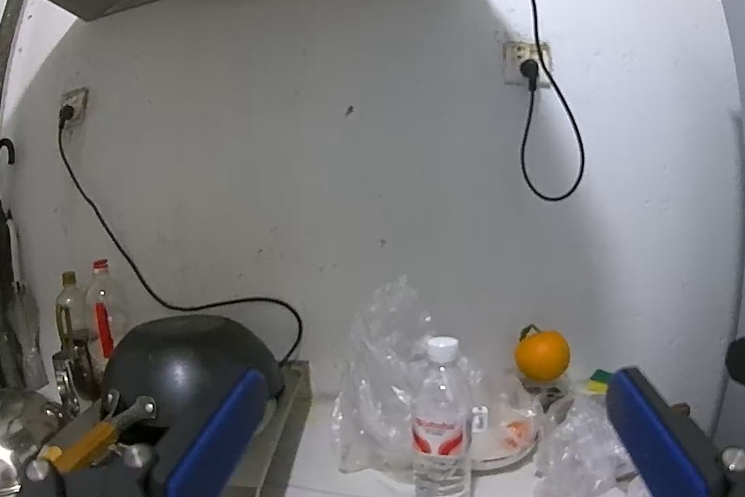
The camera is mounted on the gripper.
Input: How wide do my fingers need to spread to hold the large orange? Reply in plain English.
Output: My estimate is 9.8 cm.
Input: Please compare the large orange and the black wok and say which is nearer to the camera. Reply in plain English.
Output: The black wok, by the look of it.
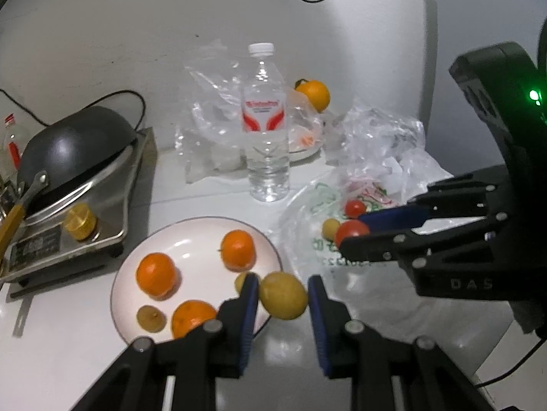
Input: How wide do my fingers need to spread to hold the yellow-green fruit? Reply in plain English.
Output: My estimate is 2.3 cm.
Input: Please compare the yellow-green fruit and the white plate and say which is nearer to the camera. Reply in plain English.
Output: The yellow-green fruit, by the look of it.
